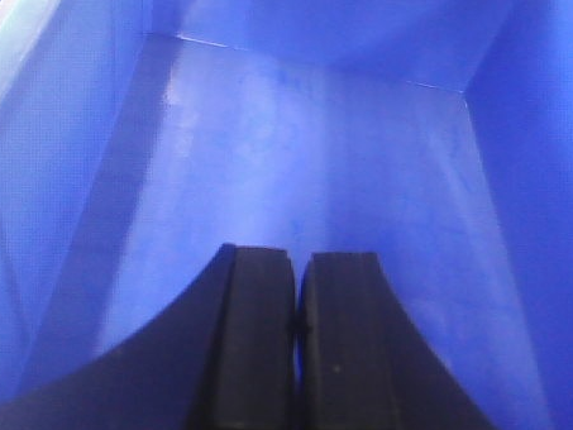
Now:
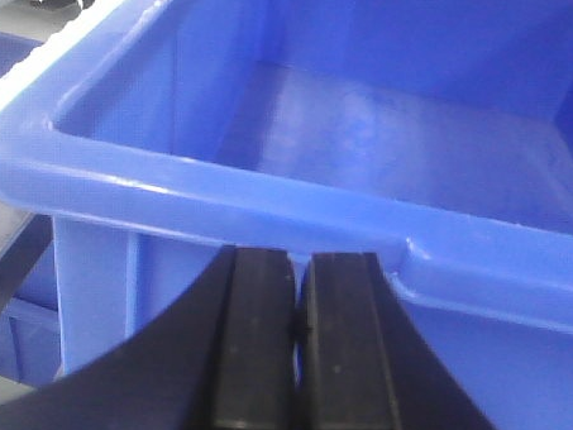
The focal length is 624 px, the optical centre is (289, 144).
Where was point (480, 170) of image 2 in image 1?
[381, 168]
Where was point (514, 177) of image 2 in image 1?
[415, 175]
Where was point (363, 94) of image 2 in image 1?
[267, 72]
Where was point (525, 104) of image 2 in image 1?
[437, 75]
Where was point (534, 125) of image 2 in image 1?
[444, 100]
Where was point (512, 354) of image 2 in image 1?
out of view
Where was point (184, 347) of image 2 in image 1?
on the gripper
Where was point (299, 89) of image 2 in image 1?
[195, 71]
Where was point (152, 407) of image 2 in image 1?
on the gripper
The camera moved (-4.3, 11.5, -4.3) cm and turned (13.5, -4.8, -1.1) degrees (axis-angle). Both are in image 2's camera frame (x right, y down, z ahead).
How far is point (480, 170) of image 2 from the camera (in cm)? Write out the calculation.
Match in image 1: (381, 168)
Lens distortion: small
Corrected for the turn = (381, 168) rotated by (-13.5, 4.8, 1.1) degrees = (438, 324)
Shift in y = 324 - 170 = 154 px
Pixels from centre = 324 - 144 = 180 px
Depth = (focal length × move down - pixels from centre × move ahead) / shift = (624 × 11.5 - 180 × (-4.3)) / 154 = (7176 - (-774)) / 154 = 7950 / 154 = 51.6 cm
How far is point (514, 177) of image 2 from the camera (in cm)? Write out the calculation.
Match in image 1: (415, 175)
Lens distortion: small
Corrected for the turn = (415, 175) rotated by (-13.5, 4.8, 1.1) degrees = (475, 333)
Shift in y = 333 - 177 = 156 px
Pixels from centre = 333 - 144 = 189 px
Depth = (focal length × move down - pixels from centre × move ahead) / shift = (624 × 11.5 - 189 × (-4.3)) / 156 = (7176 - (-812.7)) / 156 = 7988.7 / 156 = 51.2 cm
